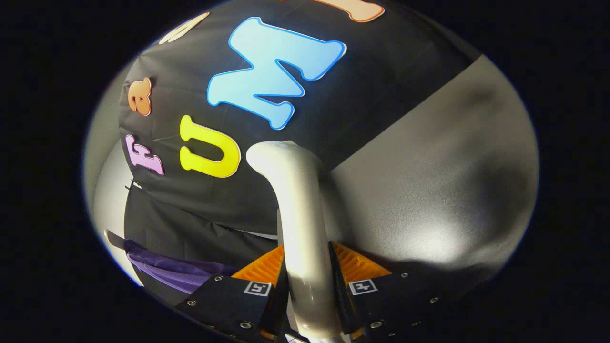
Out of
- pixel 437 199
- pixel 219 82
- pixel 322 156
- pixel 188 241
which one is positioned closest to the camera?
pixel 437 199

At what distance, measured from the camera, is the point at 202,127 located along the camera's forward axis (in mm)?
443

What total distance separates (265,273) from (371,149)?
6.00 inches

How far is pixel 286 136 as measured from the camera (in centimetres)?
50.8

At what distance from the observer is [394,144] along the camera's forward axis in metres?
0.123

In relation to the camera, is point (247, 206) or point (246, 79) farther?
point (247, 206)

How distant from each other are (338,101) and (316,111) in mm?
75

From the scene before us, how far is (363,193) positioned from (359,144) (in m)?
0.440

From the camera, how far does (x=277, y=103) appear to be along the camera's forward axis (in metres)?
0.408

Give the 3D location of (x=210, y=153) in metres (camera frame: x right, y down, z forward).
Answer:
(-0.402, -0.112, 0.534)

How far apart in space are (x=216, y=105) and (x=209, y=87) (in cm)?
8.1

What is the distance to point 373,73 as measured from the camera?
315mm

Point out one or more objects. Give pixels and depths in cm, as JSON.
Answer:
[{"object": "smooth grey panel", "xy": [429, 190], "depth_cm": 8.9}, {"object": "black cloth booth wall", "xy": [333, 119], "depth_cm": 45.6}]

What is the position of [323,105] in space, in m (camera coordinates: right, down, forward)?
(0.039, -0.246, 0.417)

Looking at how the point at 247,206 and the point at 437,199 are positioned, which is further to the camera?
the point at 247,206

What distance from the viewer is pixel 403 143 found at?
11.5 centimetres

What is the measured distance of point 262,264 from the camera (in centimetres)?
9.5

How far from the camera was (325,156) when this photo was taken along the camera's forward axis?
0.579 metres
